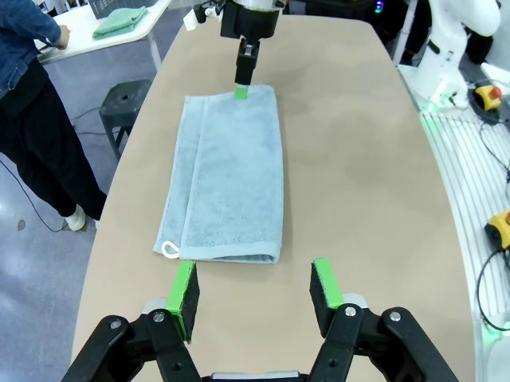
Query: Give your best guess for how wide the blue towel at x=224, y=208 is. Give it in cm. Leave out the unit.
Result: 18.5
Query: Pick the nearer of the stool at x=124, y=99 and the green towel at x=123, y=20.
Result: green towel
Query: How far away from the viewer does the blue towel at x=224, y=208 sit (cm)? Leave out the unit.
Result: 43.8
